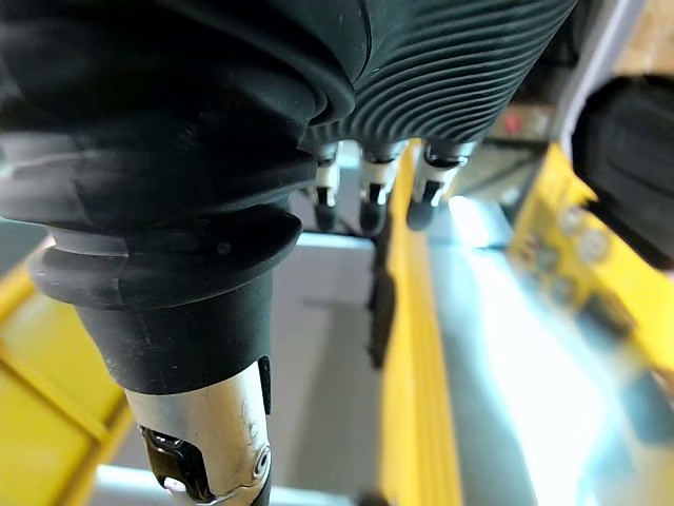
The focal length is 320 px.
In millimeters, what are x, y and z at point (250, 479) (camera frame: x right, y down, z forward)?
(-22, 60, 89)

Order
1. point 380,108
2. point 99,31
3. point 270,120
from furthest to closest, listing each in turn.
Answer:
point 380,108, point 270,120, point 99,31

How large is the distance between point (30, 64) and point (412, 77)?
0.071m

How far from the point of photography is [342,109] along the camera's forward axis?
0.228 ft

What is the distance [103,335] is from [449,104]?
98 millimetres

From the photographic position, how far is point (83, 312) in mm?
60

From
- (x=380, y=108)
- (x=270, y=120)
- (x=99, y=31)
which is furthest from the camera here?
(x=380, y=108)

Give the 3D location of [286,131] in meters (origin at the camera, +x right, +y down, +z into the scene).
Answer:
(-0.008, -0.028, 0.065)

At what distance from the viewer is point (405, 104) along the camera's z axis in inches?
3.27

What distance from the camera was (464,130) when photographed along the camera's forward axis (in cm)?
9.9

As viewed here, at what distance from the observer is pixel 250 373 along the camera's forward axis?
0.273 ft

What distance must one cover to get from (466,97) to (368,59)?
0.034 meters

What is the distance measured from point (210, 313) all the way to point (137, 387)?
24mm

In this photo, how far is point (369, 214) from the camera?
204 millimetres

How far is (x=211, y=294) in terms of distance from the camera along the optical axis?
0.204 ft

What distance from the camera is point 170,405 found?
0.241 feet

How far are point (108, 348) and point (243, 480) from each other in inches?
2.09

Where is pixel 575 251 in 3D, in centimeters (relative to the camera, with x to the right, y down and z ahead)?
(65.0, -4.1, 83.0)

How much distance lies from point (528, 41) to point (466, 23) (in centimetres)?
2.0

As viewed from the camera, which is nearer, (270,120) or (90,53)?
(90,53)

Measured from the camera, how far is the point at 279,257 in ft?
0.226

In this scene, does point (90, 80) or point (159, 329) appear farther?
point (159, 329)
